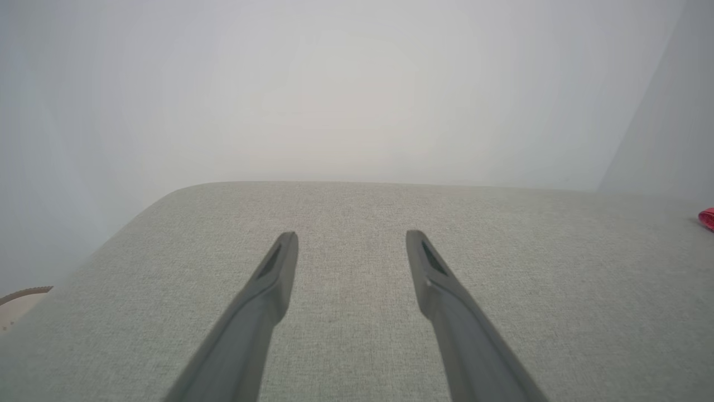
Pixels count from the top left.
the depth at pixel x=597, y=66?
Answer: 58.6 centimetres
how far is it pixel x=303, y=215 to pixel x=493, y=43
Answer: 53.1 centimetres
Which is at a greater distance from the camera, pixel x=396, y=55 or pixel x=128, y=197?
Answer: pixel x=128, y=197
Which is at less depth: pixel x=160, y=328 or pixel x=493, y=43?
Answer: pixel x=160, y=328
